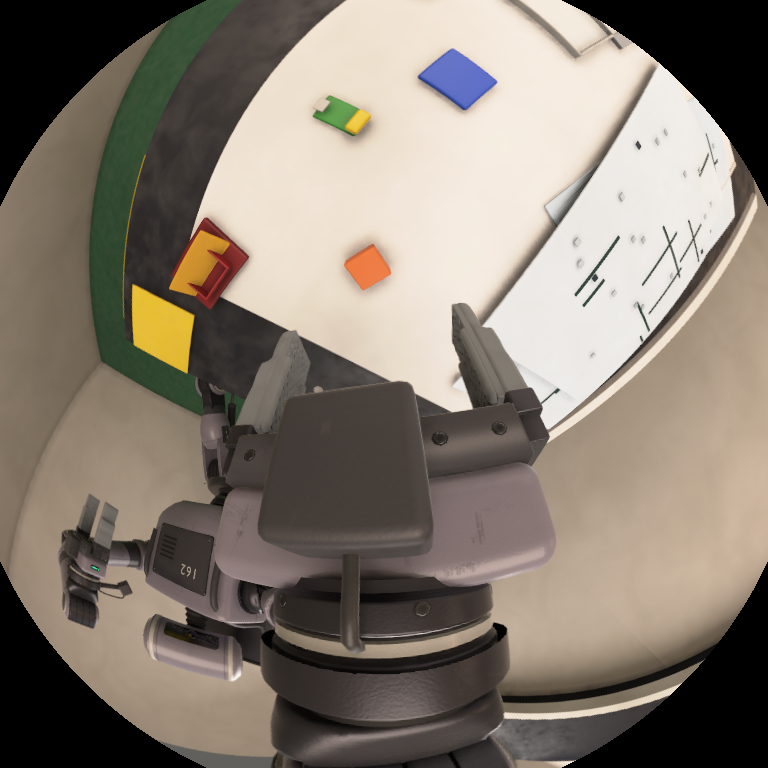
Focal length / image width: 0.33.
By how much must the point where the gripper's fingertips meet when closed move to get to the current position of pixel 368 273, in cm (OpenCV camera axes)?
(-1.1, -8.8, 10.1)

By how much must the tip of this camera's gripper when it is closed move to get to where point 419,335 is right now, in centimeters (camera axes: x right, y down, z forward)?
(5.3, -3.4, 18.2)

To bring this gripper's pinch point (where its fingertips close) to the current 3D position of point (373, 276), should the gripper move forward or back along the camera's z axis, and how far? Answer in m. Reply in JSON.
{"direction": "forward", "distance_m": 0.104}

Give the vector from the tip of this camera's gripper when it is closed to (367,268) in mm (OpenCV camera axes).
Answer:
(-12, -92, 97)

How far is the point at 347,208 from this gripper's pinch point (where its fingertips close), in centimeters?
16.6

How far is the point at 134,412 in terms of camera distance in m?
1.237

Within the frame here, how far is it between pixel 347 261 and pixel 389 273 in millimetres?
47

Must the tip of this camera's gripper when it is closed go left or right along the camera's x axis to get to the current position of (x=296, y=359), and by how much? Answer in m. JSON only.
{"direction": "left", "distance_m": 0.047}

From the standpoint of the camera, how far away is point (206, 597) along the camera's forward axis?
1.009 ft

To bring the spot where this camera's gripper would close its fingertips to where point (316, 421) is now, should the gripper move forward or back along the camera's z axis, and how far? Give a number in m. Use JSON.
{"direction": "back", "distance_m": 0.103}

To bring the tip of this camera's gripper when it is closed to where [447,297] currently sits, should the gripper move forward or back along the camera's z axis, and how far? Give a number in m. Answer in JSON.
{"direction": "forward", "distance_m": 0.142}

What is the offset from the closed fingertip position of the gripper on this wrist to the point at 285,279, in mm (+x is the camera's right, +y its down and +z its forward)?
(-112, -93, 116)

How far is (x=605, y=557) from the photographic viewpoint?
60.9cm

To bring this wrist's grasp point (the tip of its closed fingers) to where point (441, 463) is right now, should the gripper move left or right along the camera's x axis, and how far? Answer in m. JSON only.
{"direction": "right", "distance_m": 0.020}

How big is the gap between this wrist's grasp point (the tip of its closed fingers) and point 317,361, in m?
0.247

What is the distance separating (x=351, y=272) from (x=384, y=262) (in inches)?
1.45

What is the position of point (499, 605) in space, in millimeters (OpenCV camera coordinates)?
(605, 1159, 878)

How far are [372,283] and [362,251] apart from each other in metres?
0.038

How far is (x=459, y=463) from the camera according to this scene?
0.062 metres

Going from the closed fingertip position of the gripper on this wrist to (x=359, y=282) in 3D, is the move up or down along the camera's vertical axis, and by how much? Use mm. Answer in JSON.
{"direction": "up", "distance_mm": 80}
